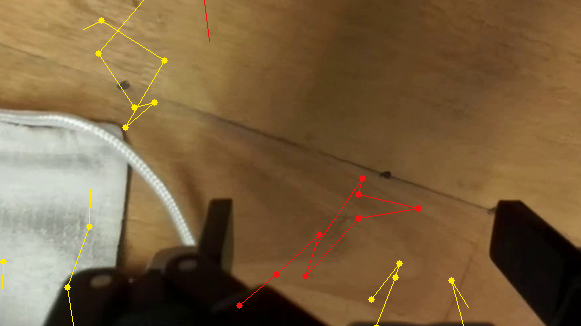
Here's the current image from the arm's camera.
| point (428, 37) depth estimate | 25.7 cm |
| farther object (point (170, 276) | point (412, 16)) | point (412, 16) |
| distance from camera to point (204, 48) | 23.9 cm |
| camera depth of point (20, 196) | 23.9 cm |
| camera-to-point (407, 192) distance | 27.4 cm |
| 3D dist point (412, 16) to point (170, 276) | 19.7 cm |
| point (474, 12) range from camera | 25.7 cm |
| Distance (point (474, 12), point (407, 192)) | 10.2 cm |
